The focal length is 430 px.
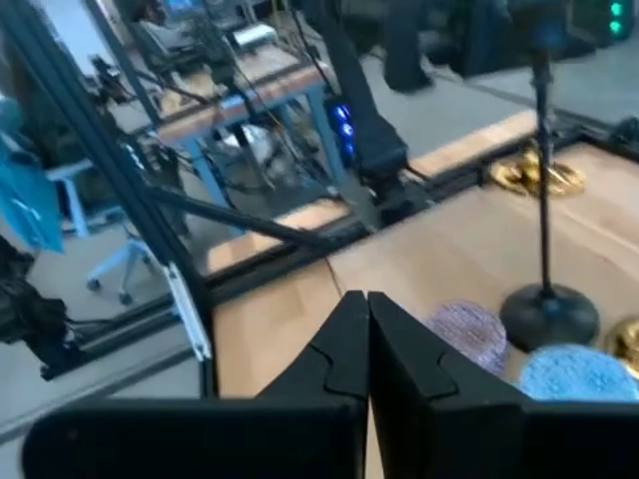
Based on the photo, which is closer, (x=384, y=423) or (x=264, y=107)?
(x=384, y=423)

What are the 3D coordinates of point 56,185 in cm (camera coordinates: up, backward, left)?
(27.8, -223.5, 135.1)

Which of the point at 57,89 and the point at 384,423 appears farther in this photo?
the point at 57,89

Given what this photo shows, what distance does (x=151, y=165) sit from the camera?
6.335ft

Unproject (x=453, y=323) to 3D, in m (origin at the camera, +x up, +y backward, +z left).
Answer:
(-0.060, -0.306, -0.096)

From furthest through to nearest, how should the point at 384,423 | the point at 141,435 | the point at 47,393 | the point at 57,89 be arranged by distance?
the point at 47,393 → the point at 57,89 → the point at 384,423 → the point at 141,435

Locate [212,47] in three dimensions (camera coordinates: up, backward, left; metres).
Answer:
(0.937, -2.101, 0.521)

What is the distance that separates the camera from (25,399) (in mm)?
2046

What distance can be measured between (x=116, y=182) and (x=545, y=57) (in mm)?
536

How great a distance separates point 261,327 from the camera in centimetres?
64.4

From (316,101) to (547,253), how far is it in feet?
5.739

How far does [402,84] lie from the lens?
0.289 meters

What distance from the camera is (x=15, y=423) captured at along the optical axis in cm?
193.3

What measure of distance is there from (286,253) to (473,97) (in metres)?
2.928

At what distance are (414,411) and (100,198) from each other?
2.642 m

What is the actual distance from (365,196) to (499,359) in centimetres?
52.9

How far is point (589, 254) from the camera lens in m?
0.550

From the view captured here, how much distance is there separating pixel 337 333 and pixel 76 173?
250.1 cm

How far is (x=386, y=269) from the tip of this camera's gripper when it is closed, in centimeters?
32.8

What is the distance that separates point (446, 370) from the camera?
65 mm

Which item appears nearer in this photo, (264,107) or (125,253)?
(264,107)

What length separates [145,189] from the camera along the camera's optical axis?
0.606m

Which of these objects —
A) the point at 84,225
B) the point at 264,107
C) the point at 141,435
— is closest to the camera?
the point at 141,435

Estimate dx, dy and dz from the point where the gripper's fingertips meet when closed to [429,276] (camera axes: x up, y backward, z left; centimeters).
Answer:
(-1.6, -29.6, -9.1)

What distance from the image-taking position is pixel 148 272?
263.6 cm

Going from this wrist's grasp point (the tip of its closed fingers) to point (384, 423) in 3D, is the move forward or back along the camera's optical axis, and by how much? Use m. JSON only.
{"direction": "back", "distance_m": 0.025}

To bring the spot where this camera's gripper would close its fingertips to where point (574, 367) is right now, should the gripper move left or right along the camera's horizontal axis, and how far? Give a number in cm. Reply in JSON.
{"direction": "right", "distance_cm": 13.9}
